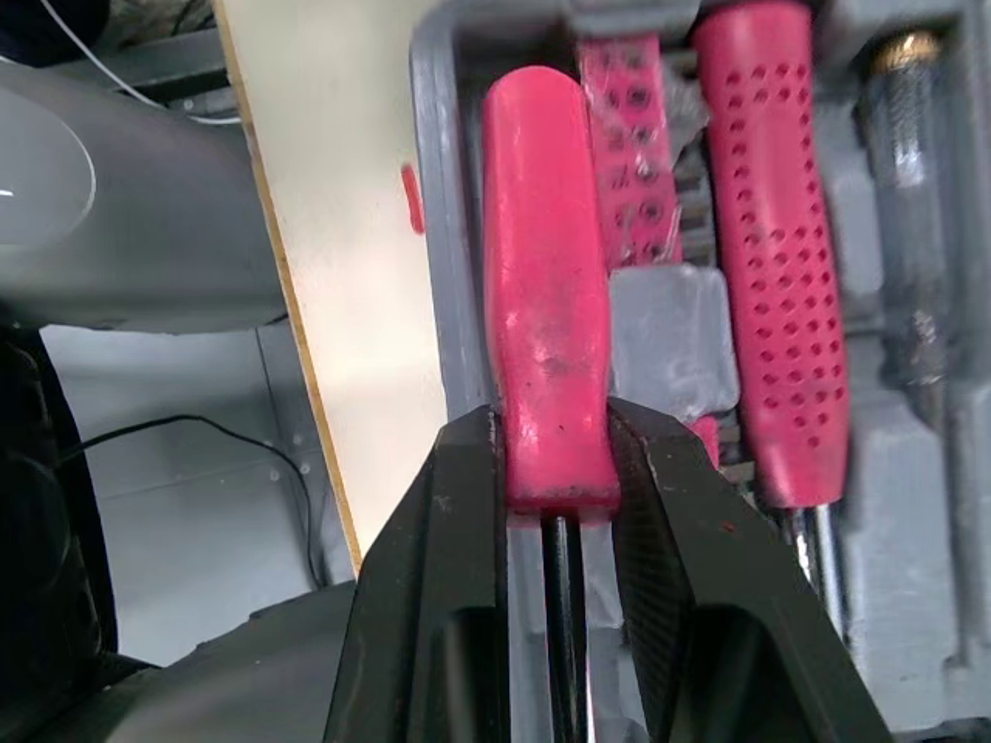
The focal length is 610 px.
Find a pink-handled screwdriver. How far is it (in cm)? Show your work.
Pixel: (542, 310)
Endpoints: (503, 407), (605, 401)
Apparent size = sqrt((605 - 503)^2 + (407 - 401)^2) = 102 px
Physical size: about 1.5 cm
Distance from the camera = focal length * physical size / apparent size = 610 * 1.5 / 102 = 9.0 cm
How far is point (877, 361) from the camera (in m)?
0.128
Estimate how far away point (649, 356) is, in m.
0.122
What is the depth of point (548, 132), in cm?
10.1
